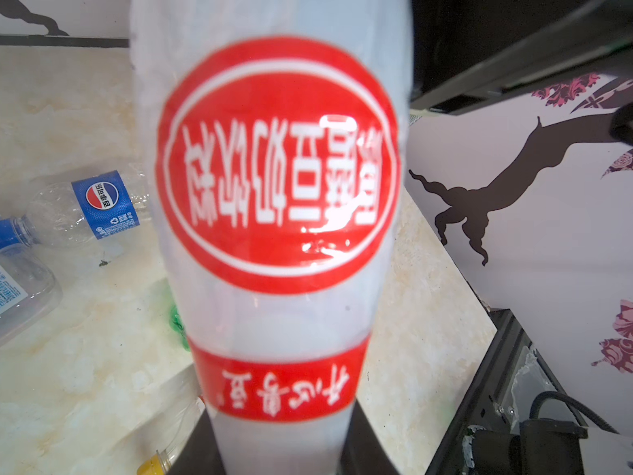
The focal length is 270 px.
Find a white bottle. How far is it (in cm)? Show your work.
Position in the image: (78, 211)
Opposite edges: (59, 183), (78, 245)
Size in the image = sqrt((78 - 59)**2 + (245 - 183)**2) = 65 px
Physical size ~ 6.3 cm
Depth = focal length * physical size / size in the image = 270 * 6.3 / 65 = 26.2 cm
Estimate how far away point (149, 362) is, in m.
0.27
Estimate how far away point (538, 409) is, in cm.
48.2
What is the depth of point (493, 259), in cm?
58.5
